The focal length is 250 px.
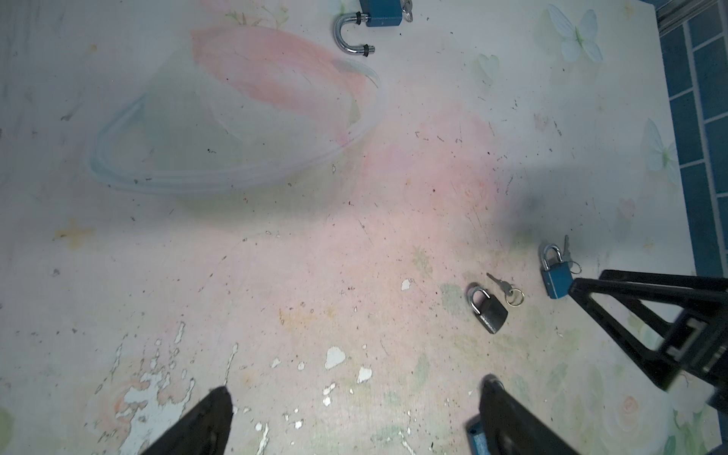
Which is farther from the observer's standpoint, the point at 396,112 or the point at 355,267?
the point at 396,112

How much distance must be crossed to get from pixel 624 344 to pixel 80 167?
411 millimetres

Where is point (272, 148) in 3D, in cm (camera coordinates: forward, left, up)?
(24.5, 7.9, 9.0)

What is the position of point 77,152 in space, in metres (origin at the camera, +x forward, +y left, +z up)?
(0.203, 0.219, 0.072)

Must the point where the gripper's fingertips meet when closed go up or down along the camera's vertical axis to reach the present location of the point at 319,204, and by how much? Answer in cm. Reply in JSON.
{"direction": "up", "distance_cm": 9.1}

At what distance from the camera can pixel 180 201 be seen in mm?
220

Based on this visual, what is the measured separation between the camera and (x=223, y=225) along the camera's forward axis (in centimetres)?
22.8

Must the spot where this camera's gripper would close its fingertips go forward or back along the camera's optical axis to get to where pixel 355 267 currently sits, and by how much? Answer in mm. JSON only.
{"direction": "forward", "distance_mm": 165}

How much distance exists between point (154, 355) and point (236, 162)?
166 mm

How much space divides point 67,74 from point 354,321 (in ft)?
1.011

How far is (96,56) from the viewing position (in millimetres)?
212

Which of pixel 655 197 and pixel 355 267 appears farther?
pixel 655 197

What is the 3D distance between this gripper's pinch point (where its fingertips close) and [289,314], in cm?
15.6

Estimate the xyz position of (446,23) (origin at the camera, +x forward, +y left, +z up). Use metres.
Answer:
(0.316, -0.115, 0.260)

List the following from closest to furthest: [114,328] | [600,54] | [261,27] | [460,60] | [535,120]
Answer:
[114,328]
[261,27]
[460,60]
[535,120]
[600,54]

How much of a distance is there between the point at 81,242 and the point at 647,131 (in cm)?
74.1

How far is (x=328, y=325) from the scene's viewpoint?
248 mm

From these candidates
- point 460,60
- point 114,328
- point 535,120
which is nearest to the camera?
point 114,328

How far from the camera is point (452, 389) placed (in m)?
0.280

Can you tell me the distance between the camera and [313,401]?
239 millimetres

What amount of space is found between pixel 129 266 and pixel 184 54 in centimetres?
18.0

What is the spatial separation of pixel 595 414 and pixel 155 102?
0.603 m

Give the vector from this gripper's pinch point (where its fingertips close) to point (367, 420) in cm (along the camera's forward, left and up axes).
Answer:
(15.7, -1.5, -10.7)

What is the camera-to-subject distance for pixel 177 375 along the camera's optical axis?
210mm

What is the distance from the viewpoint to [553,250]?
1.105 ft

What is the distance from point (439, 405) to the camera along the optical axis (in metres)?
0.275

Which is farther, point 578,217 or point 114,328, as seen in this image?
point 578,217
